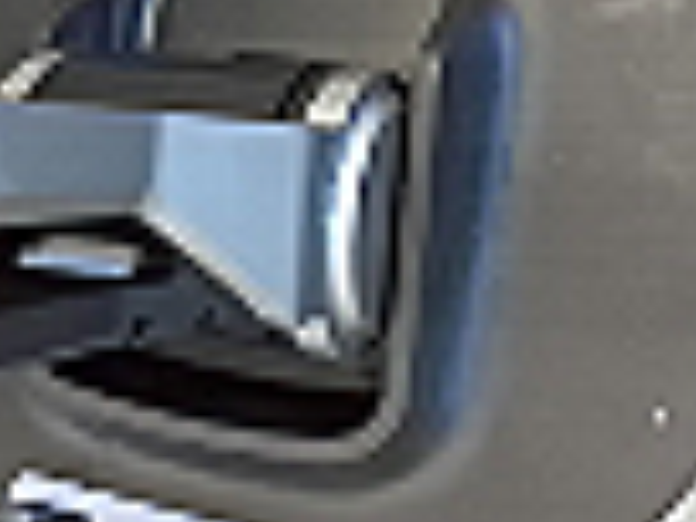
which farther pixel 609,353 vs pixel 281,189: Pixel 609,353
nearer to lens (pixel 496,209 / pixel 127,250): Pixel 127,250
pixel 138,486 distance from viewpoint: 48.1 centimeters
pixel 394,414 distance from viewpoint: 38.7 centimeters
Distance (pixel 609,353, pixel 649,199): 6.6 centimeters
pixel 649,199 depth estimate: 37.7 centimeters
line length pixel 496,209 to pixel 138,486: 22.9 centimeters
